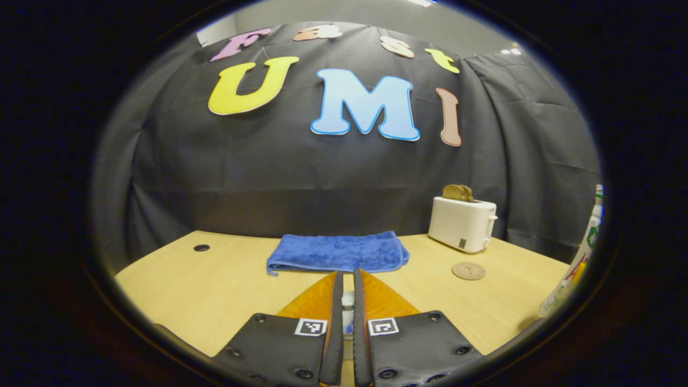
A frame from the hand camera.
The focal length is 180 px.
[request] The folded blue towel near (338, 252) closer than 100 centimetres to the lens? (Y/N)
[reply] Y.
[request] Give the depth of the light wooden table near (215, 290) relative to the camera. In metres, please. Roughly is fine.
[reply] ~0.24 metres.
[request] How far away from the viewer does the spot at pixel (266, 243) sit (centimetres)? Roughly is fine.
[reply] ~54 centimetres.
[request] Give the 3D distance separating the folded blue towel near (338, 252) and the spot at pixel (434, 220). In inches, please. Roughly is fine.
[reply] ~16 inches.
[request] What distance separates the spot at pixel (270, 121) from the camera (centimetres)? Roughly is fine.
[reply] ~50 centimetres.
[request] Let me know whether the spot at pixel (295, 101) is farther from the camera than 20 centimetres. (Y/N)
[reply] Y.
